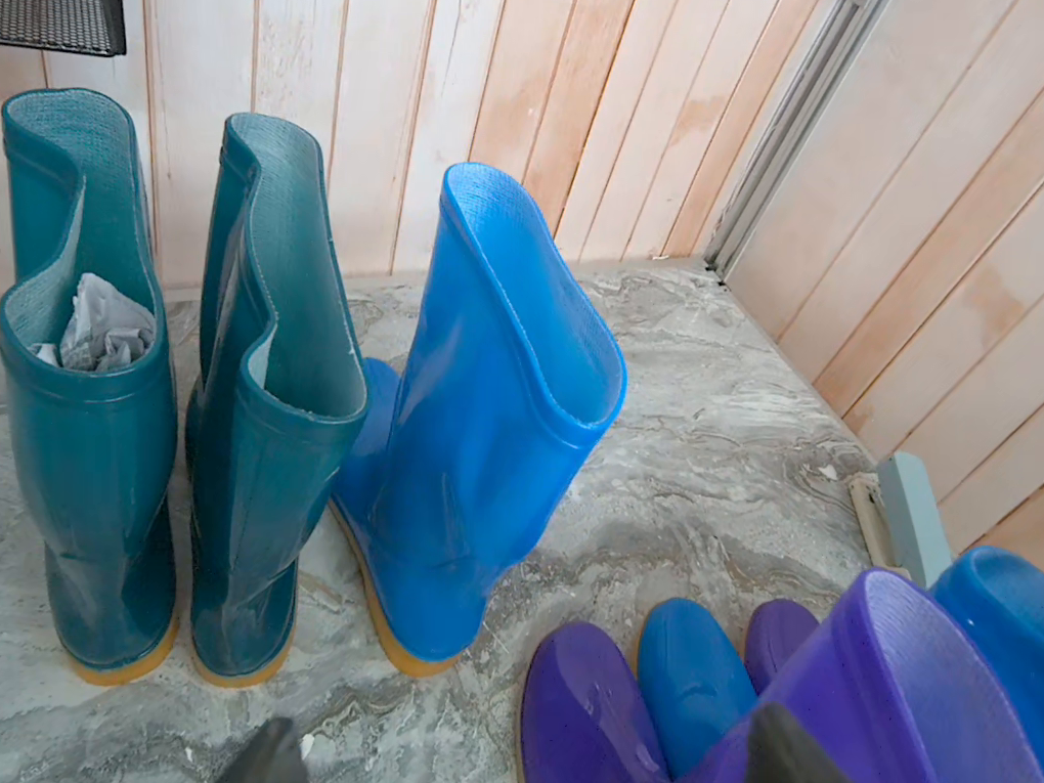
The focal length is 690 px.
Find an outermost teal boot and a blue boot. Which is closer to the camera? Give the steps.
Outermost teal boot: at (89, 424), depth ≈ 22.5 cm
Blue boot: at (478, 432), depth ≈ 31.5 cm
Compare the depths: 22.5 < 31.5
Closer: outermost teal boot
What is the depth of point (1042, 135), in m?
0.659
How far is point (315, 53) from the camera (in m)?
0.557
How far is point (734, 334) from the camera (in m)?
0.822
